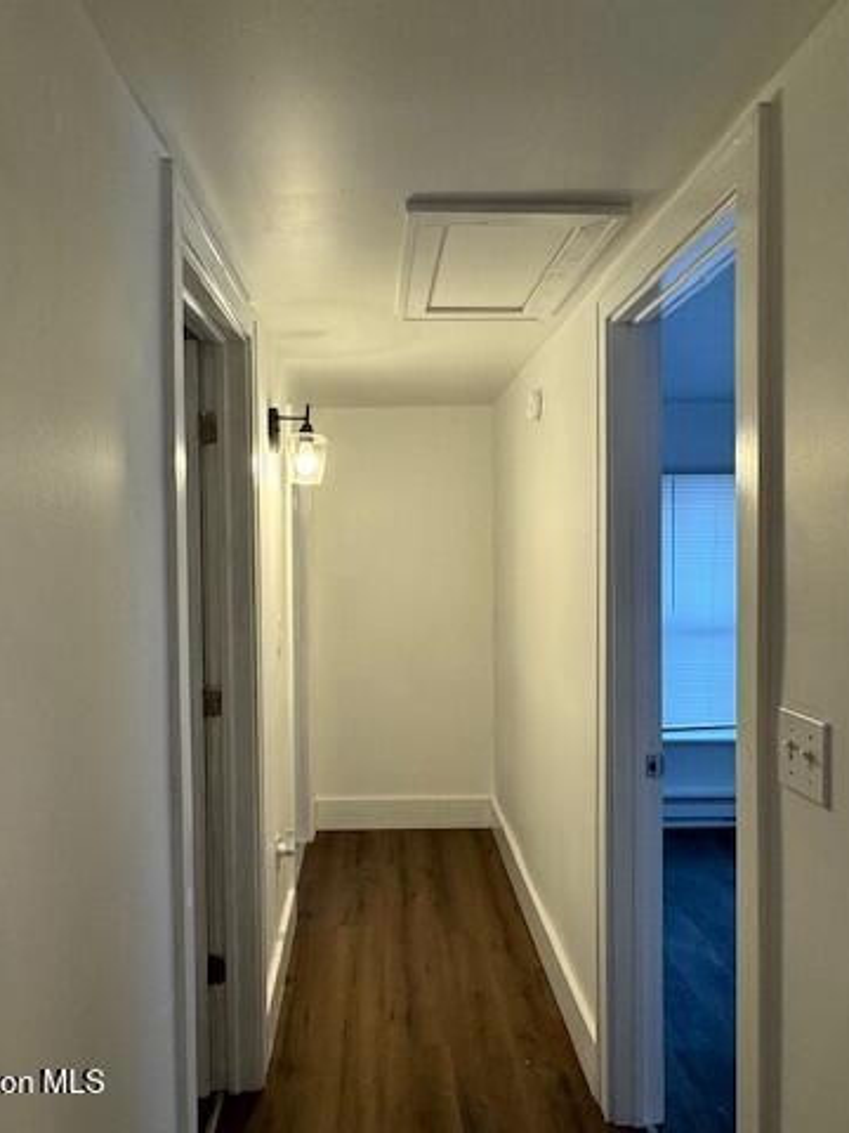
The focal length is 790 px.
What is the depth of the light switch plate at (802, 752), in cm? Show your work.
Edges: (780, 708), (827, 809)
Physical span ≈ 15.7 cm
Span in pixels = sqrt((827 - 780)^2 + (809 - 708)^2) = 111 px
Depth = focal length * physical span / span in pixels = 790 * 15.7 / 111 = 111.7 cm
